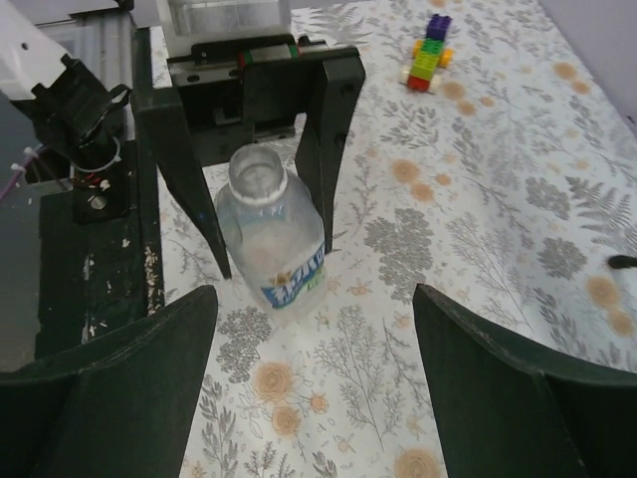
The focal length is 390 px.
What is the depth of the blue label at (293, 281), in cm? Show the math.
True span ≈ 4.4 cm
Opposite edges: (267, 299), (323, 262)
Apparent span = √((323 − 267)² + (299 − 262)²) = 67 px
Distance from the camera = focal length × true span ÷ apparent span = 390 × 4.4 ÷ 67 = 25.6 cm
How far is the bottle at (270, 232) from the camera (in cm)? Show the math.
True span ≈ 5.9 cm
Opposite edges: (229, 251), (317, 211)
Apparent span = √((317 − 229)² + (251 − 211)²) = 97 px
Distance from the camera = focal length × true span ÷ apparent span = 390 × 5.9 ÷ 97 = 23.7 cm
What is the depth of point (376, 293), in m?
0.47
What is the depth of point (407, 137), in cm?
57.1
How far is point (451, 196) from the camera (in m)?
0.53
